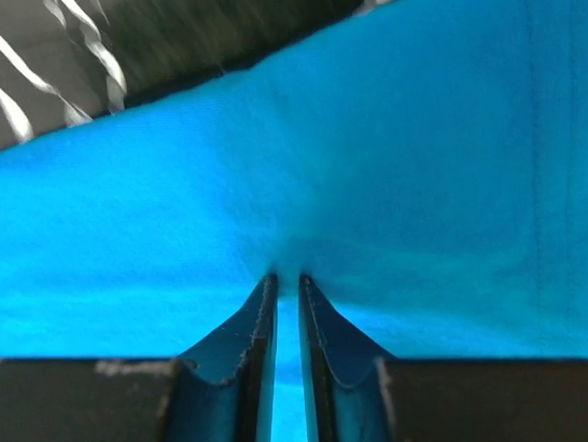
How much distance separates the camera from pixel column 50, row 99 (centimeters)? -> 13.9
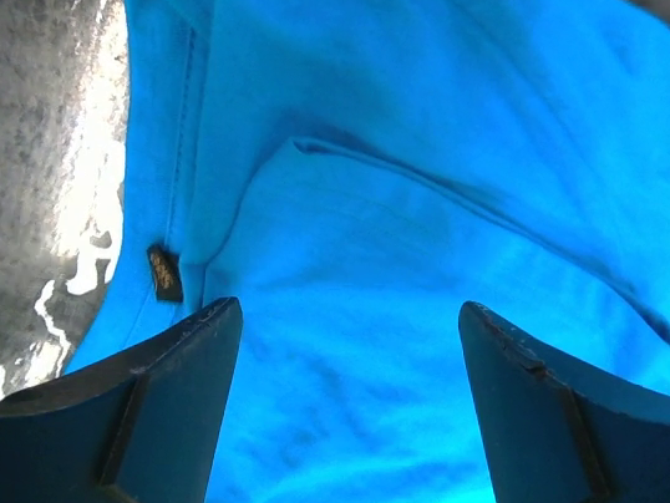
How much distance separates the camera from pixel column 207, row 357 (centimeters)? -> 11.9
